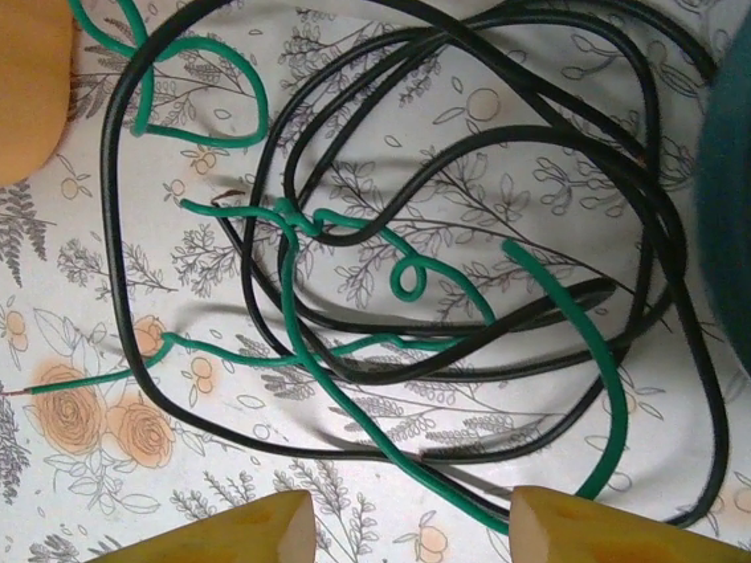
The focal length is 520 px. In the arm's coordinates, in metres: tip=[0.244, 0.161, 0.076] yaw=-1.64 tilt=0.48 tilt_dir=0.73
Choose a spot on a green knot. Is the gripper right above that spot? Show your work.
Green knot: at (286, 211)
Going straight down, the gripper lands at: (485, 412)
Error right in the picture ~ -0.061 m
Error up in the picture ~ 0.061 m
Picture right, in the arm's axes = (cos(yaw), sin(yaw)) = (cos(-1.64), sin(-1.64)) = (-0.069, -0.998)
Picture up, in the arm's axes = (-sin(yaw), cos(yaw)) = (0.998, -0.069)
Move = error right * picture right + error up * picture up = -0.061 * (-0.069, -0.998) + 0.061 * (0.998, -0.069) = (0.065, 0.057) m
New position = tip + move = (0.244, 0.161) + (0.065, 0.057) = (0.309, 0.218) m
Distance to move = sqrt(0.065**2 + 0.057**2) = 0.086 m
Lined up (within 0.02 m)? 0.086 >= 0.02, so no
